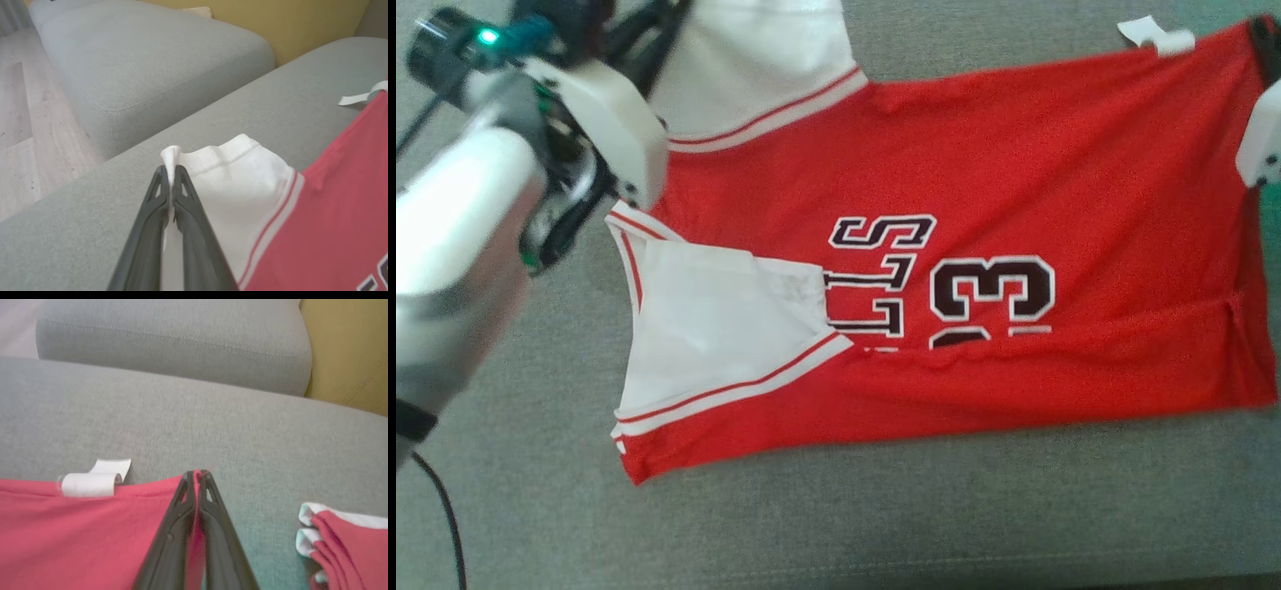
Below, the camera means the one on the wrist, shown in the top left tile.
The spot at (x=336, y=25) or the spot at (x=55, y=250): which one is nearer the camera?
The spot at (x=55, y=250) is nearer the lens.
Which has the larger depth value, the spot at (x=146, y=53) or the spot at (x=221, y=30)?
The spot at (x=221, y=30), it's more distant.
Find the distance between the spot at (x=289, y=49) and the camera.
Depth: 64.1 cm.
Please tell me whether the spot at (x=69, y=45) or the spot at (x=2, y=26) is farther from the camera.
My answer is the spot at (x=2, y=26).
What's the 3D distance the spot at (x=69, y=45) to the spot at (x=55, y=250)?
72.9 cm
